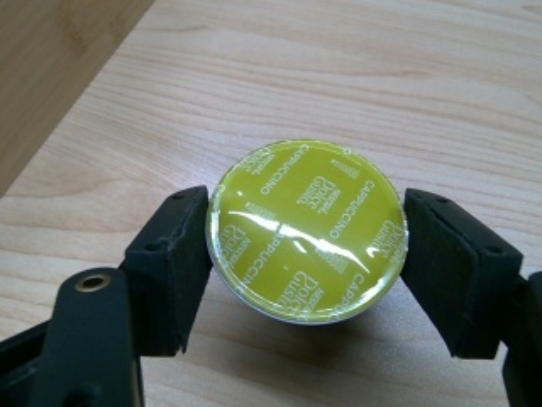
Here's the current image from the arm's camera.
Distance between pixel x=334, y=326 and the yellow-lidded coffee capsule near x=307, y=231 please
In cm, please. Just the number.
5.3
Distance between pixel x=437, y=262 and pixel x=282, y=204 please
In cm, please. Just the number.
3.7
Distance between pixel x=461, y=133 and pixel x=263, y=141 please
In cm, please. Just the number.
8.4
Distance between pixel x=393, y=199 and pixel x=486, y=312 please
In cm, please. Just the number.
3.1
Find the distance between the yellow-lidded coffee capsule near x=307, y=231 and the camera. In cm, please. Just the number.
8.4
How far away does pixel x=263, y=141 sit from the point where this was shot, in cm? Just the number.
15.7
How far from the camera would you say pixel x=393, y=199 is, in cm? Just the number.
8.8
